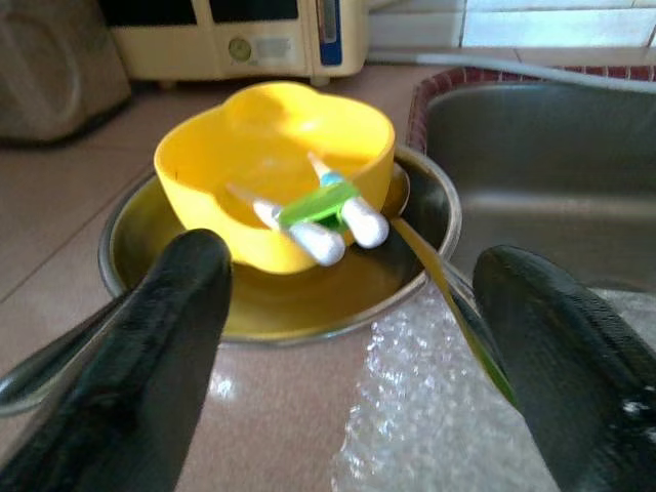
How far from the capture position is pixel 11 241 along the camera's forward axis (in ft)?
0.796

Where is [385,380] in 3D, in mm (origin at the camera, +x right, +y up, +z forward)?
(17, -46, 137)

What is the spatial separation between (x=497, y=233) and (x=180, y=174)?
36.7 centimetres

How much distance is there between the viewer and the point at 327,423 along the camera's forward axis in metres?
0.144

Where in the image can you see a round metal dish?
(277,305)

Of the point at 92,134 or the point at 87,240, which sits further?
the point at 92,134

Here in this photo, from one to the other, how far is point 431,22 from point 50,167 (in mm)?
408

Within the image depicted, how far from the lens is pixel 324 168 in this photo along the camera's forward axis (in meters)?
0.198

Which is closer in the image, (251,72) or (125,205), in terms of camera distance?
(125,205)

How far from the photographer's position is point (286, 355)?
0.165m

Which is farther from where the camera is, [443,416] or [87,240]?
[87,240]

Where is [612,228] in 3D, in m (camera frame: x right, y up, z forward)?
(0.307, 0.016, 0.453)

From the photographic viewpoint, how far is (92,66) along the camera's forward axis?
1.093ft

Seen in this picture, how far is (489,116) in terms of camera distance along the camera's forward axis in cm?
42.2

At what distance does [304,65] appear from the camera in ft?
1.164

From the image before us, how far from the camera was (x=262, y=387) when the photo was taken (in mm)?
157

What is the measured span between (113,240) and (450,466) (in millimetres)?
162

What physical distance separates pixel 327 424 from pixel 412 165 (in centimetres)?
14.2
